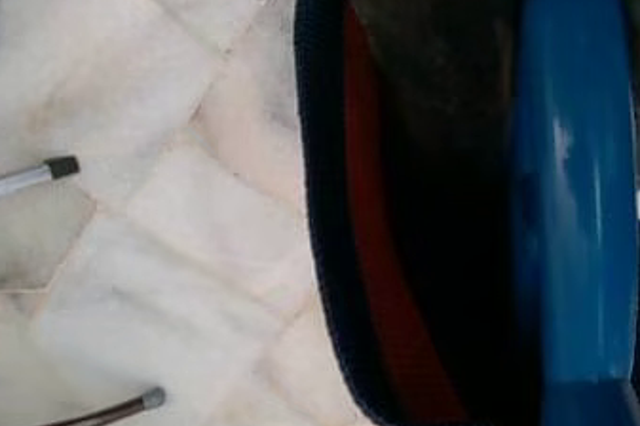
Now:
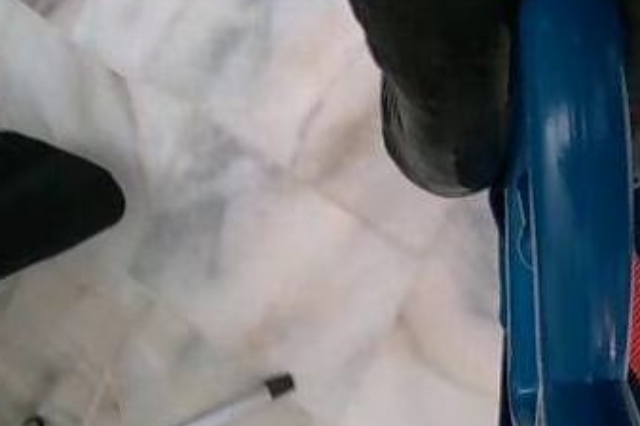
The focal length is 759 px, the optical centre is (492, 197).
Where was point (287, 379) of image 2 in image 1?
[71, 161]
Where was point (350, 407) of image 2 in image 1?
[138, 197]
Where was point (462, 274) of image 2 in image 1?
[266, 79]
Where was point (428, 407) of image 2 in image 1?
[218, 205]
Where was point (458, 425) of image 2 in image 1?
[247, 224]
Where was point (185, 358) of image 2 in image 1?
out of view
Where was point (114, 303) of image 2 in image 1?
out of view
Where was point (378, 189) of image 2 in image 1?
out of view
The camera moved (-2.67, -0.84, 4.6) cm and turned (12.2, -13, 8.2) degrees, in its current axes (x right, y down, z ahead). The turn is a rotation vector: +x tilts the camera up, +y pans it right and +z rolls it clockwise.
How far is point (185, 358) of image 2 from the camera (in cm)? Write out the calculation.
Match in image 1: out of view, so can't triangulate
Estimated depth ≈ 102.8 cm
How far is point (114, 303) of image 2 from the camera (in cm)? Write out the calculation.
Match in image 1: out of view, so can't triangulate
Estimated depth ≈ 104.8 cm
